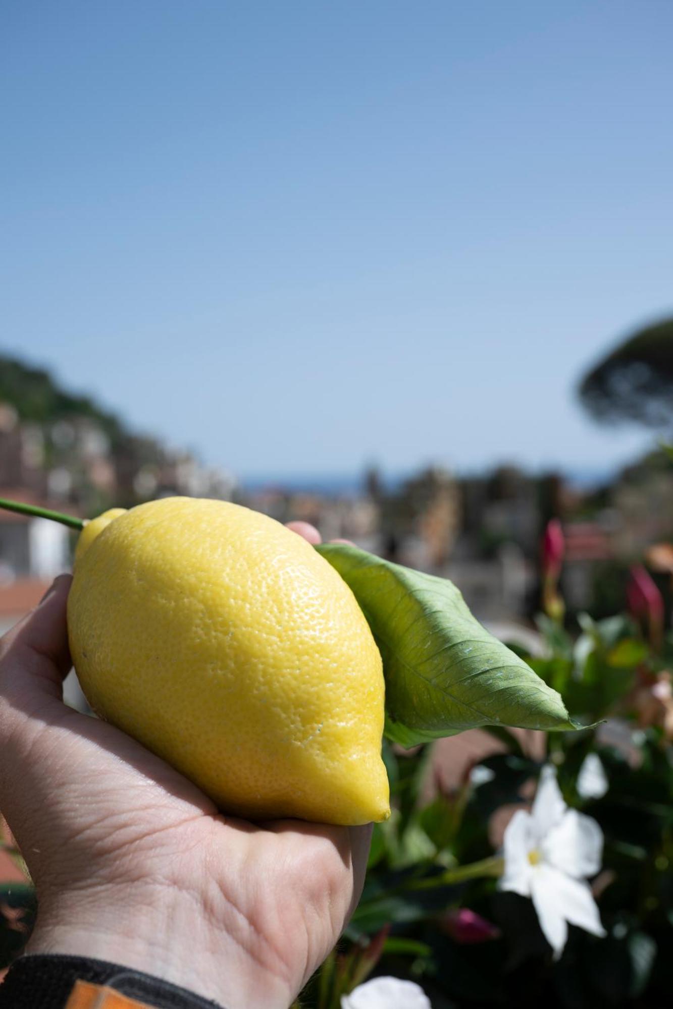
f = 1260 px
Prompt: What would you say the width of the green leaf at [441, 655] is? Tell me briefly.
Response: About 1.6 inches, judging by the image.

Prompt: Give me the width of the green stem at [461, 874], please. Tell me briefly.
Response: About 0.2 inches, judging by the image.

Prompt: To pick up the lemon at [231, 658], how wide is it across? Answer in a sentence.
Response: My estimate is 2.7 inches.

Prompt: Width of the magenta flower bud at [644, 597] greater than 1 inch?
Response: No

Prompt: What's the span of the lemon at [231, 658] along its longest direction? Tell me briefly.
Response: Roughly 4.4 inches.

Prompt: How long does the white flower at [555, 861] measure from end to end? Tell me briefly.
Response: 2.5 inches end to end.

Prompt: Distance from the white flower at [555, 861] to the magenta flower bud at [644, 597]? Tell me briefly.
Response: About 5.4 inches.

